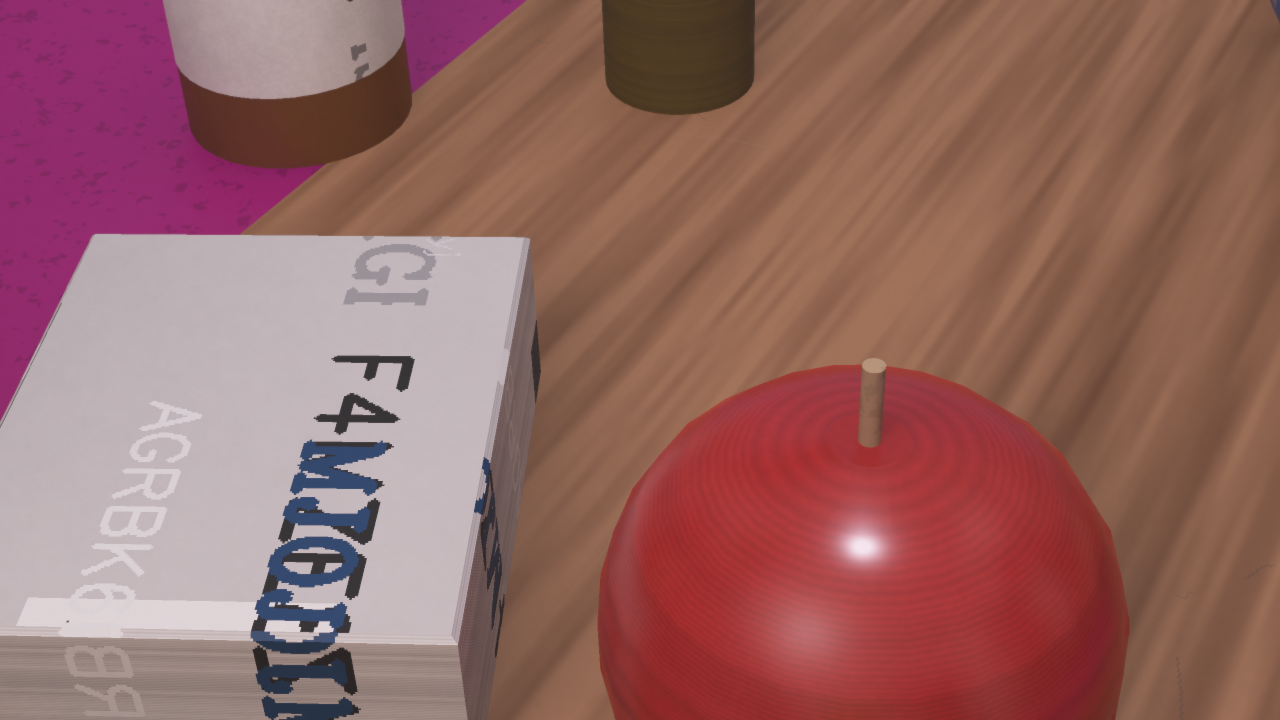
camera proximity pixel (x=181, y=420) vs pixel (x=102, y=84):
pixel (x=181, y=420)
range to pixel (x=237, y=224):
33.7 cm
relative depth pixel (x=1044, y=74) wrt pixel (x=313, y=690):
14.3 cm
distance camera to pixel (x=457, y=709):
22.6 cm
pixel (x=273, y=446) camera depth:
24.7 cm
